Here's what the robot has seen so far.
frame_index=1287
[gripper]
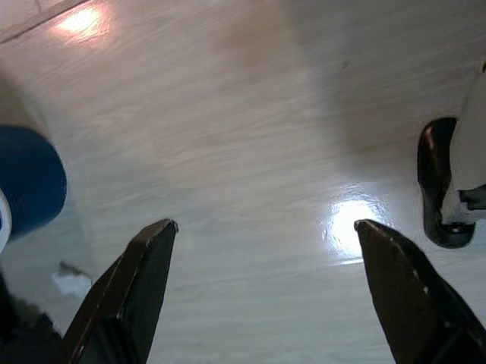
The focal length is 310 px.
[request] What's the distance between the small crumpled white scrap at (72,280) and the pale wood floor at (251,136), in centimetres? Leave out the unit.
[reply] 54.1
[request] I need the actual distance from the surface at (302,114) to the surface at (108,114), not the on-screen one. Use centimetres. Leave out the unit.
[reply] 36.2
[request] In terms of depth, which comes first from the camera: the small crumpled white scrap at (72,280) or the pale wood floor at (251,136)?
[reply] pale wood floor
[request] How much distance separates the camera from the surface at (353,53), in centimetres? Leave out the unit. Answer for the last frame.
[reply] 47.5
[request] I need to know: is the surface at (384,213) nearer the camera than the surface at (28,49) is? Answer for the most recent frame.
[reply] yes
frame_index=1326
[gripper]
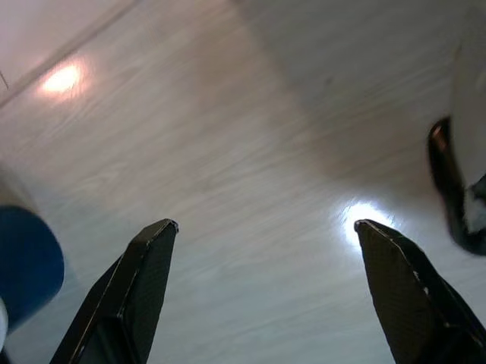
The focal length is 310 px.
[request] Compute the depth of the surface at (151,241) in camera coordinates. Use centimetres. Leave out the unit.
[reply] 8.6
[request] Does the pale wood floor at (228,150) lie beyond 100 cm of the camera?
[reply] no
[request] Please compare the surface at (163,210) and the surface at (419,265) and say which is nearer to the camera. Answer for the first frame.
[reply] surface at (419,265)
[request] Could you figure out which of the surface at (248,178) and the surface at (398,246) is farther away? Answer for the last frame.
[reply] surface at (248,178)
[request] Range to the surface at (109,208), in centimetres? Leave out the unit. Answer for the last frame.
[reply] 55.1
